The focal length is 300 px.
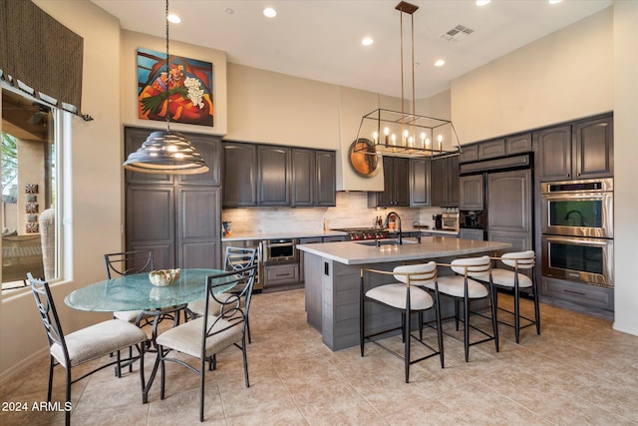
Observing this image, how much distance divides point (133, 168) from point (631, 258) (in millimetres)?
4992

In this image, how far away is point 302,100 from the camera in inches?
205

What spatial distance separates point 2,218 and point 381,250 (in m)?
3.35

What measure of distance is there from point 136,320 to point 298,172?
3425mm

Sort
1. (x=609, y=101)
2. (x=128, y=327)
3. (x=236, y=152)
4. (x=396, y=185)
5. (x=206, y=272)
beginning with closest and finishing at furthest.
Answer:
(x=128, y=327)
(x=206, y=272)
(x=609, y=101)
(x=236, y=152)
(x=396, y=185)

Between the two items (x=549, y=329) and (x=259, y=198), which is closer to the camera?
(x=549, y=329)

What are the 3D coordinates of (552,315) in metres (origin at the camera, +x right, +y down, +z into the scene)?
(2.85, 1.25, 3.64)

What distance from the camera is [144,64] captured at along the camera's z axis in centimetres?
382

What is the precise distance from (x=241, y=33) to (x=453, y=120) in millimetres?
3716

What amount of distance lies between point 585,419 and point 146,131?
5045mm

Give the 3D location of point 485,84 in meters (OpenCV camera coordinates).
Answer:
(2.63, -2.03, 4.70)

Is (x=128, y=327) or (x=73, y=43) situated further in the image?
(x=73, y=43)

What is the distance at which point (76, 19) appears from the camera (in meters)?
3.09

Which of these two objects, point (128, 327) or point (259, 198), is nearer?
point (128, 327)

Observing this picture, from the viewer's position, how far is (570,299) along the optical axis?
377 centimetres

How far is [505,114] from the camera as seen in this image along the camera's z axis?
4426 millimetres

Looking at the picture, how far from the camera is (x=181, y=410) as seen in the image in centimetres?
198

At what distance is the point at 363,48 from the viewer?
4258mm

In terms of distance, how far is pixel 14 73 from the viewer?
2.32m

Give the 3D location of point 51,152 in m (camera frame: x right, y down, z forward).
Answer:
(-2.78, -0.63, 3.09)

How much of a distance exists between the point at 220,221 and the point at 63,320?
2.02 metres

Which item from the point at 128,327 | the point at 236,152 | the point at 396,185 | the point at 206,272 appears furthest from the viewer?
the point at 396,185

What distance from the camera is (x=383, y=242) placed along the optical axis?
141 inches
